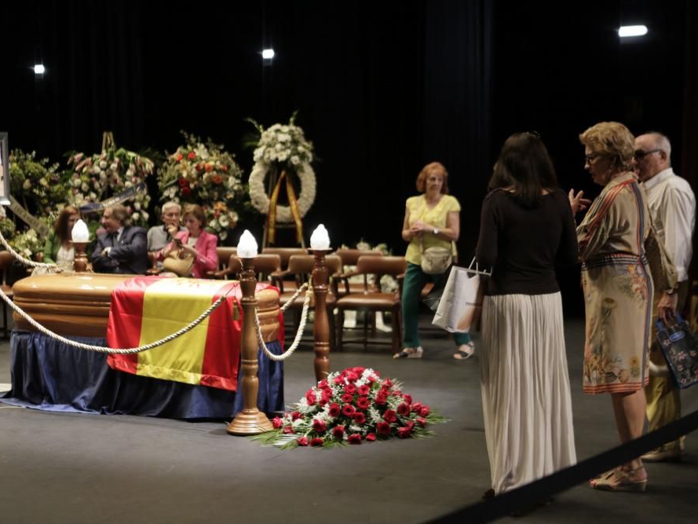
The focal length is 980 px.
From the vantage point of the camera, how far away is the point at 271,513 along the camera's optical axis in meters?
3.66

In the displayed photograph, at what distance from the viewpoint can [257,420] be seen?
16.3ft

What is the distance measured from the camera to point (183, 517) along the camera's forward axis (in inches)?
143

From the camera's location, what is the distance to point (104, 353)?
5.59m

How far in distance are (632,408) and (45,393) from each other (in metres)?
3.46

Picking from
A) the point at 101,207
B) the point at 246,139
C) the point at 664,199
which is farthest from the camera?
the point at 246,139

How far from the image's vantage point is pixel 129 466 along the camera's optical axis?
4388mm

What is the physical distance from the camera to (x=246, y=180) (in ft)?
38.5

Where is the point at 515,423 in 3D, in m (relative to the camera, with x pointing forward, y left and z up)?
(3.59, -0.61, -0.59)

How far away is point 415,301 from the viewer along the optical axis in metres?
7.33

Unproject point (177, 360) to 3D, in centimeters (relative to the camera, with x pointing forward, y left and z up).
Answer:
(528, 93, -53)

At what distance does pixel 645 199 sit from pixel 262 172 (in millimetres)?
6551

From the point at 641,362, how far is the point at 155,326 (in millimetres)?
2658

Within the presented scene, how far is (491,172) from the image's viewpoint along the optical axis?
9.65 meters

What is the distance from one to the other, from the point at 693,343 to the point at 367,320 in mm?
4273

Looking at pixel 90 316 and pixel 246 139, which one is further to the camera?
pixel 246 139

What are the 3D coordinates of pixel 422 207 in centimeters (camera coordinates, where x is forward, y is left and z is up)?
(734, -55, 40)

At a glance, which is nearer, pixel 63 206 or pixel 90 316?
pixel 90 316

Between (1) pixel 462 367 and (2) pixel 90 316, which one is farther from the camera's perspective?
(1) pixel 462 367

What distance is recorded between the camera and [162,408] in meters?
5.38

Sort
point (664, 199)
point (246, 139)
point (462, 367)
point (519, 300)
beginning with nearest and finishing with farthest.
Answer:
point (519, 300) → point (664, 199) → point (462, 367) → point (246, 139)

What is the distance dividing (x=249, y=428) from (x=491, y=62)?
5916 mm

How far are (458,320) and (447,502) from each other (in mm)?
748
